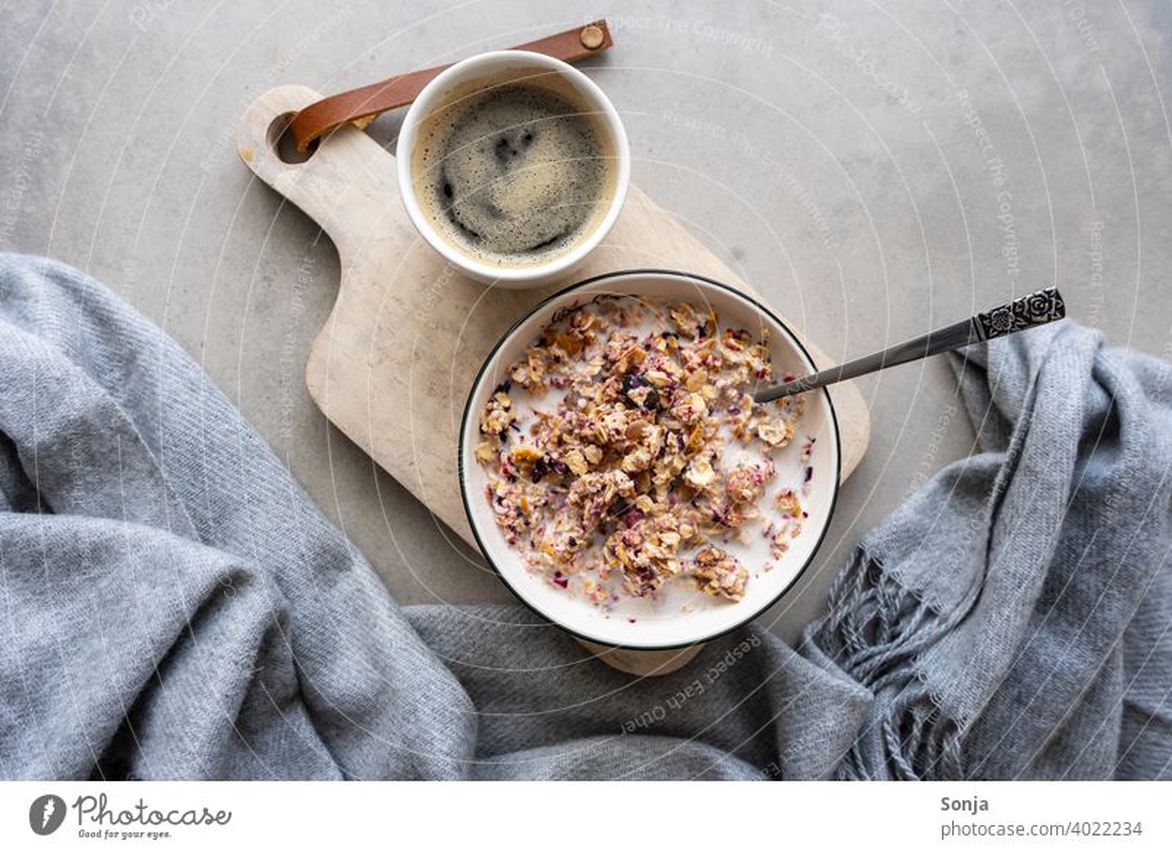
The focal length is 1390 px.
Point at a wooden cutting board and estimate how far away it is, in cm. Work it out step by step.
Pixel: (434, 307)
Opposite edges: (236, 144), (851, 469)
Size in pixels = sqrt((851 - 236)**2 + (469 - 144)**2) = 696 px
Actual size ~ 28.7 cm
Depth = focal length * actual size / size in pixels = 1390 * 28.7 / 696 = 57.3 cm
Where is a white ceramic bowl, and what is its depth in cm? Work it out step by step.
Pixel: (664, 610)
Opposite edges: (635, 648), (693, 276)
Size in pixels = sqrt((693 - 635)**2 + (648 - 276)**2) = 376 px
Actual size ~ 15.1 cm
Depth = focal length * actual size / size in pixels = 1390 * 15.1 / 376 = 55.8 cm
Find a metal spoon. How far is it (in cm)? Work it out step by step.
Pixel: (935, 340)
Opposite edges: (753, 399), (1064, 302)
Size in pixels = sqrt((1064 - 753)**2 + (399 - 302)**2) = 326 px
Actual size ~ 11.2 cm
Depth = focal length * actual size / size in pixels = 1390 * 11.2 / 326 = 47.8 cm
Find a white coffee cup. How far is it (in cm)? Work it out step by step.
Pixel: (490, 74)
Opposite edges: (469, 59), (557, 279)
Size in pixels = sqrt((557 - 469)**2 + (279 - 59)**2) = 237 px
Actual size ~ 9.1 cm
Depth = focal length * actual size / size in pixels = 1390 * 9.1 / 237 = 53.4 cm
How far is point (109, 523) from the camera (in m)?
0.560
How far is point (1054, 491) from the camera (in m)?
0.568
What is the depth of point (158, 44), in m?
0.610
